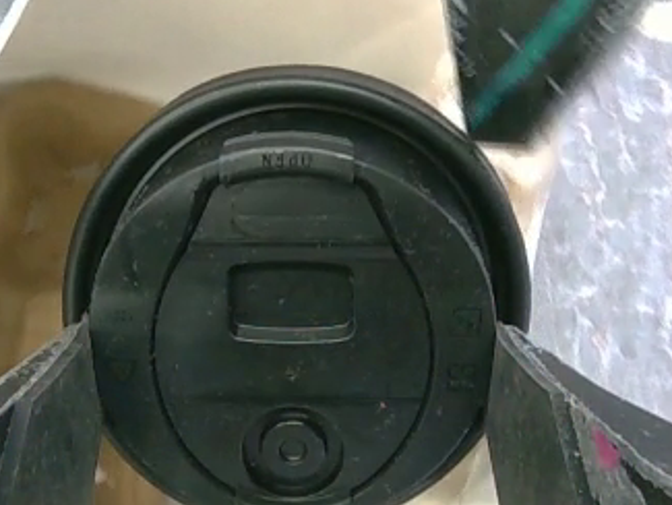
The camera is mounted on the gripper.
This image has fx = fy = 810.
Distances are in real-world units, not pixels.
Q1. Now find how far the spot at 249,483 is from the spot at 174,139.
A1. about 2.5 in

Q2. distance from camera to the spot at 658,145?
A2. about 19.9 in

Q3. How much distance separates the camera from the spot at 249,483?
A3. about 5.8 in

